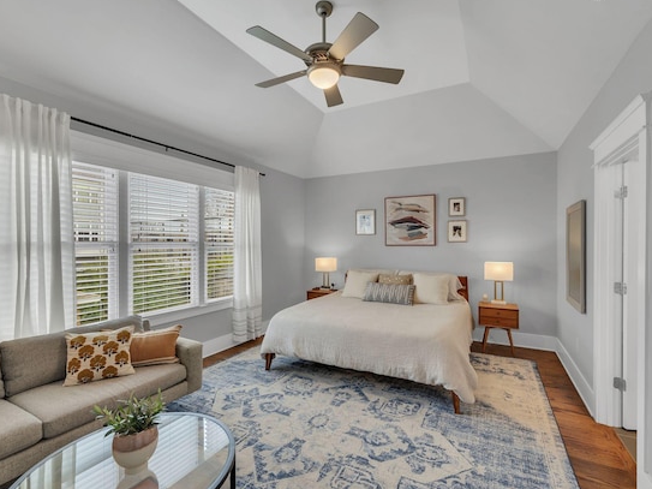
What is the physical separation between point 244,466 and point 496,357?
3.16m

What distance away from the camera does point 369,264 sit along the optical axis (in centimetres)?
520

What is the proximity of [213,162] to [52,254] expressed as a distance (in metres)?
2.03

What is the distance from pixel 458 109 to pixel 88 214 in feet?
13.8

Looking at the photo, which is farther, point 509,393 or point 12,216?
point 509,393

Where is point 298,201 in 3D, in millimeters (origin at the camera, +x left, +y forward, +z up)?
(487, 5661, 774)

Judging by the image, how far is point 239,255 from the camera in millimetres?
4374

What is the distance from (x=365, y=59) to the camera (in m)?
3.15

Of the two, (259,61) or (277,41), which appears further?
(259,61)

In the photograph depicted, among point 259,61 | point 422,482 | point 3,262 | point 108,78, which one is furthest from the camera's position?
point 259,61

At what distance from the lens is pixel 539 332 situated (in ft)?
13.4

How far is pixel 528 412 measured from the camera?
250 cm

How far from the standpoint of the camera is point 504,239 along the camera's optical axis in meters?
4.27

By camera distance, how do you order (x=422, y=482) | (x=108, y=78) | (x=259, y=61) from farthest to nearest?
(x=259, y=61) > (x=108, y=78) > (x=422, y=482)

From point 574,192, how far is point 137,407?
4007mm

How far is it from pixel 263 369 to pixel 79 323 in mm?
1774

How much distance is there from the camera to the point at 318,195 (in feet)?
18.7

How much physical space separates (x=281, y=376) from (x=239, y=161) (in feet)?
9.67

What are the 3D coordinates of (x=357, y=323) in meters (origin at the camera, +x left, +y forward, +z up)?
(-0.31, 3.00, -0.77)

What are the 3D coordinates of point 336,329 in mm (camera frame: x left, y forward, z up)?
(-109, 2996, -822)

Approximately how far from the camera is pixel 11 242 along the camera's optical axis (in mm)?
2332

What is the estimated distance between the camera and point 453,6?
2417 millimetres
